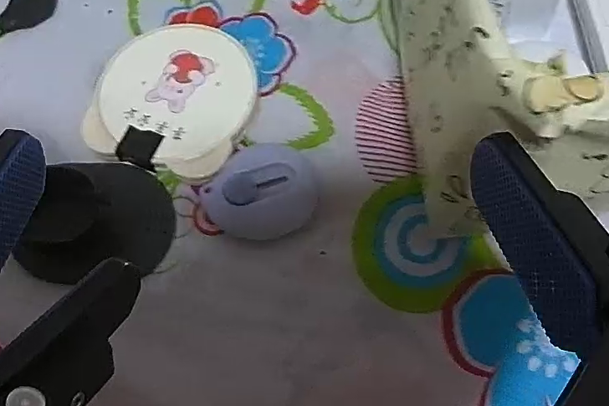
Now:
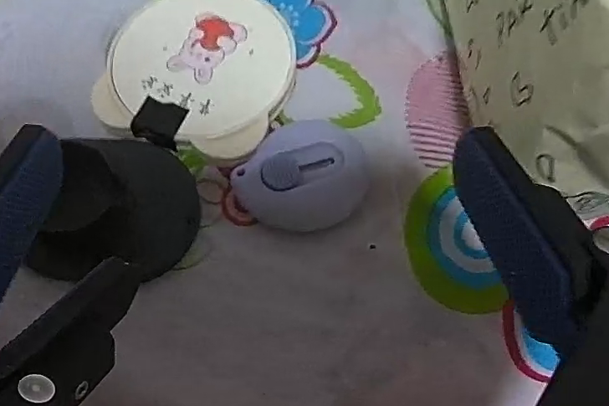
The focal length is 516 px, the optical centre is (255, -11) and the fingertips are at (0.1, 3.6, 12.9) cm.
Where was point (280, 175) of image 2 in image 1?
[239, 192]
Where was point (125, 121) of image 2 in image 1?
[111, 148]
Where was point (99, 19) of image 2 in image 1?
[87, 57]
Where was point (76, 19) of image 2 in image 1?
[67, 58]
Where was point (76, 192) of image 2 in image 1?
[65, 208]
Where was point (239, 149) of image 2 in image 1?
[207, 169]
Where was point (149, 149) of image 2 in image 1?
[131, 171]
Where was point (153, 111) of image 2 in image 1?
[134, 138]
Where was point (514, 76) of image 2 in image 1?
[430, 106]
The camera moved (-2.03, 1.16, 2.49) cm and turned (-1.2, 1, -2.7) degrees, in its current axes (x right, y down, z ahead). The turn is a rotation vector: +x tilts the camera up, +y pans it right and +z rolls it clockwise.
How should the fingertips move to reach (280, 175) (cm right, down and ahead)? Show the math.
In image 1: (239, 192)
Lens distortion: small
Corrected for the turn = (239, 192) rotated by (1.2, -1, 2.7) degrees = (221, 179)
Disparity in x = 221 - 280 = -59 px
Pixels from centre = 221 - 255 = -34 px
Depth = (focal length * move right - pixels from centre * move ahead) / disparity = (516 * (-2.03) - (-34) * 2.49) / (-59) = (-1047.48 - (-84.66)) / (-59) = -962.82 / (-59) = 16.3 cm
Right of the camera ≈ 0.8 cm
Down from the camera ≈ 6.2 cm
Offset = (right, down, depth) - fingertips = (0.8, 6.2, 16.3) - (0.1, 3.6, 12.9) = (0.7, 2.6, 3.4) cm
Between the fingers? no
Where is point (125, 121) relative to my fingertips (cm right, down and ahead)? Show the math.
In image 1: (111, 148)
Lens distortion: too large to triangulate
Depth ≈ 17.8 cm
Right of the camera ≈ -4.7 cm
Down from the camera ≈ 4.8 cm
Offset = (right, down, depth) - fingertips = (-4.7, 4.8, 17.8) - (0.1, 3.6, 12.9) = (-4.8, 1.2, 4.9) cm
Between the fingers? no
